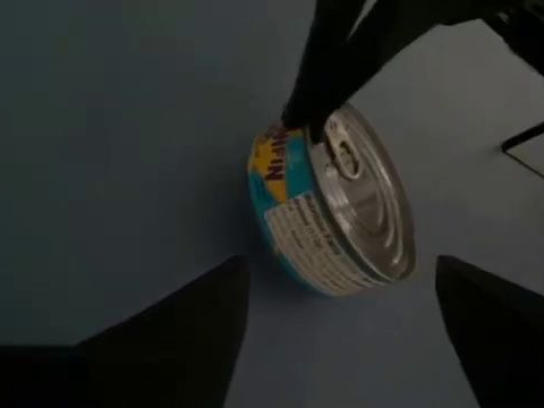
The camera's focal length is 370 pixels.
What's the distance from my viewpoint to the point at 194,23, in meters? The camera is 0.21 m from the point at 194,23.
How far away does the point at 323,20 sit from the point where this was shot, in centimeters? 11 cm, roughly.
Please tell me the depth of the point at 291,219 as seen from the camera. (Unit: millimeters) It's roughly 128 mm from the lens.
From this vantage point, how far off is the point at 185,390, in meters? Depth: 0.06 m.
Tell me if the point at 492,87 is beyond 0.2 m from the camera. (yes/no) Yes
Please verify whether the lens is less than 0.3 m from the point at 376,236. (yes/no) Yes
